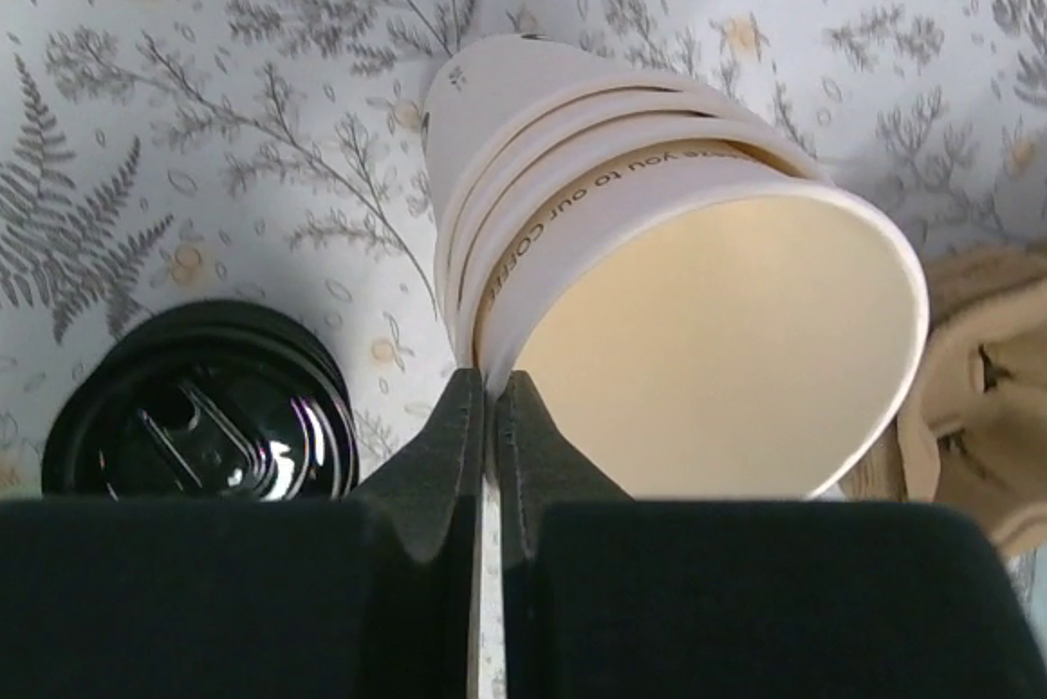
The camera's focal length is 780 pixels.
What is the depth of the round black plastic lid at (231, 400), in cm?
21.9
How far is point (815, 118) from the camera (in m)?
0.316
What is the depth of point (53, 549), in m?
0.033
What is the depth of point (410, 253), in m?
0.294
